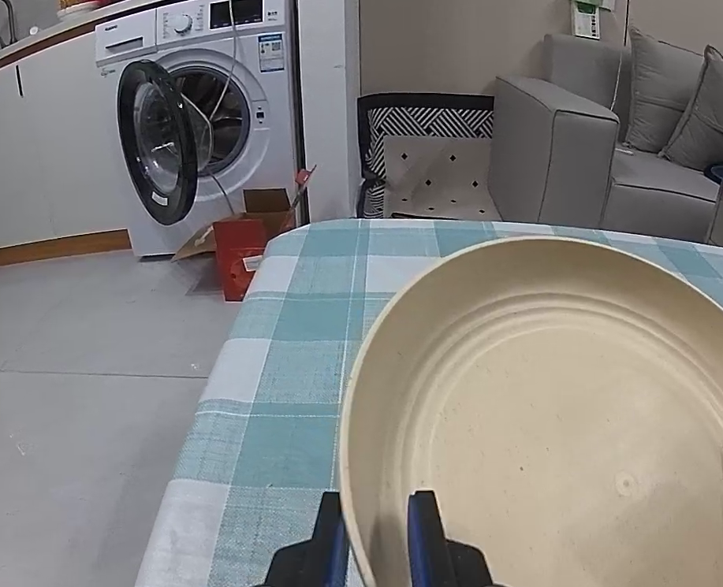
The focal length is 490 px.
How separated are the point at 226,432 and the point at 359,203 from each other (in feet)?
4.767

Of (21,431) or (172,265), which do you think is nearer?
(21,431)

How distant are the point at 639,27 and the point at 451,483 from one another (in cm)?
210.9

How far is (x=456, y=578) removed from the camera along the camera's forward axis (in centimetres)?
7.7

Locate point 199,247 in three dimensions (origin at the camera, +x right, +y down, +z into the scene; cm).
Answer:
(-45.6, -14.0, 131.5)

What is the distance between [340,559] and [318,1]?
1407 mm

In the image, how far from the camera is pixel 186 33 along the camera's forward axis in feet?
3.874

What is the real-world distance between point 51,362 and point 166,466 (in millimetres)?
585

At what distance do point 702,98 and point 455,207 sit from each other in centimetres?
103.7

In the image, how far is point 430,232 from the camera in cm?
56.8

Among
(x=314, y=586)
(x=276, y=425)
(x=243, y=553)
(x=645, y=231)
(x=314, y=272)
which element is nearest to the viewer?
(x=314, y=586)

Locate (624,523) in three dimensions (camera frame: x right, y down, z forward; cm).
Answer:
(8.7, 7.2, 12.9)

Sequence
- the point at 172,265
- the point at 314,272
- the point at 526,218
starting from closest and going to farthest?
the point at 314,272
the point at 526,218
the point at 172,265

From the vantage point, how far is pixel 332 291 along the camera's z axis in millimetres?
457

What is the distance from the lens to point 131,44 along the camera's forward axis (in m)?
1.188

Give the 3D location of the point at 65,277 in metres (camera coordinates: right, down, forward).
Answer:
(-1.091, -0.103, 1.559)

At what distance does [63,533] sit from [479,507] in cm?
89.0

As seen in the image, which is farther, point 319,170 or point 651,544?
point 319,170

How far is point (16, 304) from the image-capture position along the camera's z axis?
1.434 metres

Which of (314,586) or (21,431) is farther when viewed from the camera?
(21,431)

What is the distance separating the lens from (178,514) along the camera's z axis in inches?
9.64

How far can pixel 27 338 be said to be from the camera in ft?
4.066

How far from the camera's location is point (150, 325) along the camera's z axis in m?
1.249
